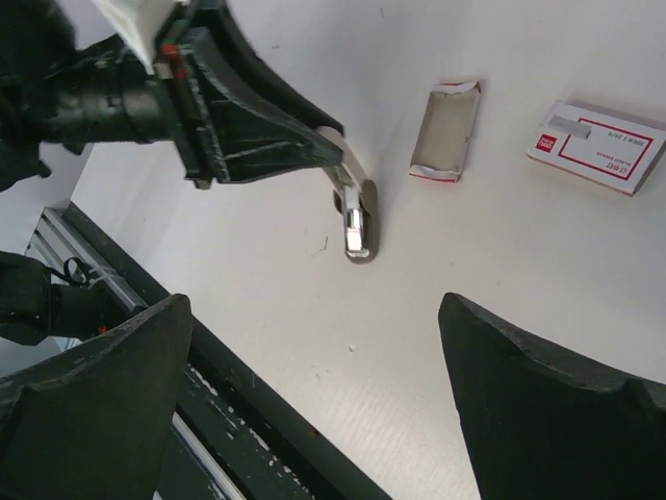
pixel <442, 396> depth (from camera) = 12.0in
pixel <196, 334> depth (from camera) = 18.2in
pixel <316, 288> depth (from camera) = 15.2in
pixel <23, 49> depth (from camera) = 9.3in
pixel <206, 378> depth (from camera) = 17.2in
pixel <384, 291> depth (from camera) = 13.7in
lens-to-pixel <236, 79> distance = 10.2in
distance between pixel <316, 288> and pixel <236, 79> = 7.4in
